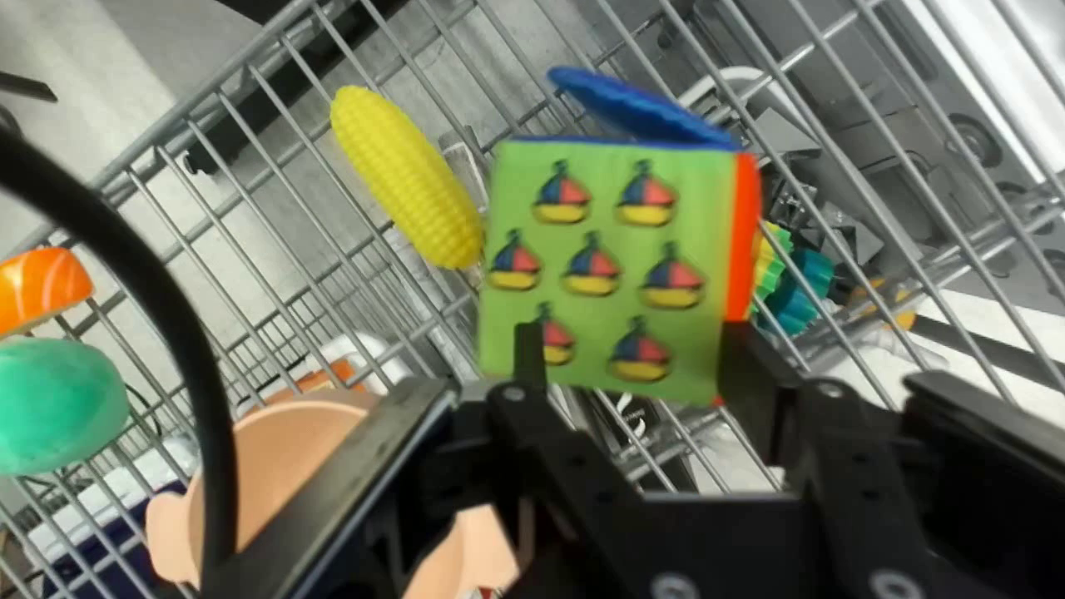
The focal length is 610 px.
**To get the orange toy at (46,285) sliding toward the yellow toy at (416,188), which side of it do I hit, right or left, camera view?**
left

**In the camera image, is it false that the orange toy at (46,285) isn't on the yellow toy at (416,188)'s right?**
no

